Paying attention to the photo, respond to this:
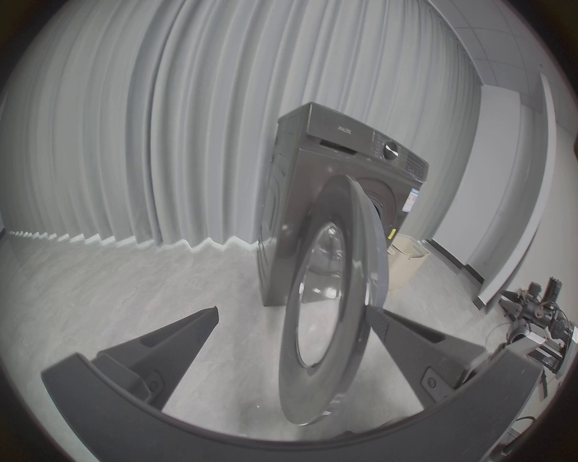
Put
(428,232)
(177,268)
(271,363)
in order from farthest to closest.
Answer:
(428,232) → (177,268) → (271,363)

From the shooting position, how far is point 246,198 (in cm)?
93.8

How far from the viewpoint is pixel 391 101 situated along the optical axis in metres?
0.76

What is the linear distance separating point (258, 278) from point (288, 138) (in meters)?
0.74

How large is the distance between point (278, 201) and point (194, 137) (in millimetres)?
600

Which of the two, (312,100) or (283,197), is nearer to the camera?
(283,197)

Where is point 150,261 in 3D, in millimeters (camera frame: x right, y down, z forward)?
(-844, 192, 763)

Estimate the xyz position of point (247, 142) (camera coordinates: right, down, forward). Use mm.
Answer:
(-219, -480, 772)

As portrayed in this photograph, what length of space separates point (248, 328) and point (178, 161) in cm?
90.8

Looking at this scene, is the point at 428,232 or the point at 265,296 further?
the point at 428,232

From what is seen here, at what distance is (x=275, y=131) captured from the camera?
74.2cm

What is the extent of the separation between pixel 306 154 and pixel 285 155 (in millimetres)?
115

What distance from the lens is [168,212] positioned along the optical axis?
2.660 ft

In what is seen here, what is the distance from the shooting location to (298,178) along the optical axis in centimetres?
41.2

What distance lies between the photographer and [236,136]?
0.75 m

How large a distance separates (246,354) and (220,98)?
1169mm

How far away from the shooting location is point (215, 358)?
46.9 cm

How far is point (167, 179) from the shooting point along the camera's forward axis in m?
0.72

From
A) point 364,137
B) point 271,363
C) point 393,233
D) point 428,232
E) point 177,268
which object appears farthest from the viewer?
point 428,232

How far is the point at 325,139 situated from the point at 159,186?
87.3 cm

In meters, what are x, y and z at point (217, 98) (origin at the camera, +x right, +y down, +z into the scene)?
(-0.350, -0.658, 0.589)

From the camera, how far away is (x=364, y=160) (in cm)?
41.7
